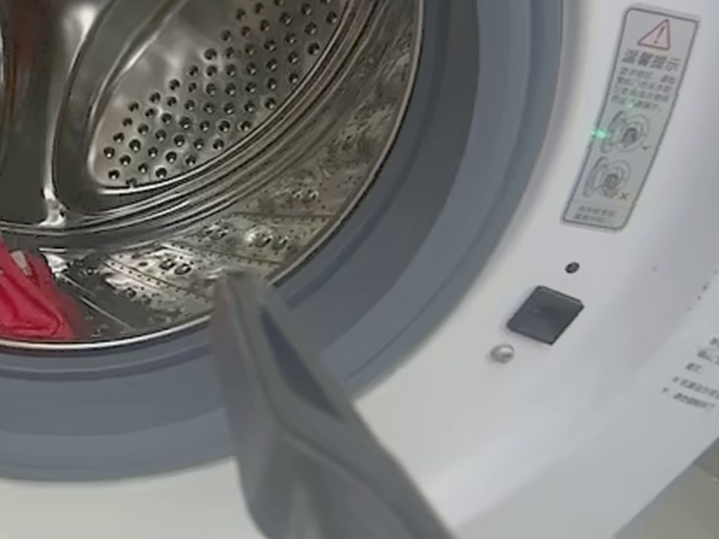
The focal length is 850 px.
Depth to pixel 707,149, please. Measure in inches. 14.2 in
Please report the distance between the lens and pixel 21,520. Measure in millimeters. 386 mm
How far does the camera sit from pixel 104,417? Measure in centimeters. 38.2 cm
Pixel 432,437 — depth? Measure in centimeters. 41.8 cm
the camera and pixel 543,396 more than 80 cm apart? no
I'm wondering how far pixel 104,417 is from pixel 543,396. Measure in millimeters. 190 mm
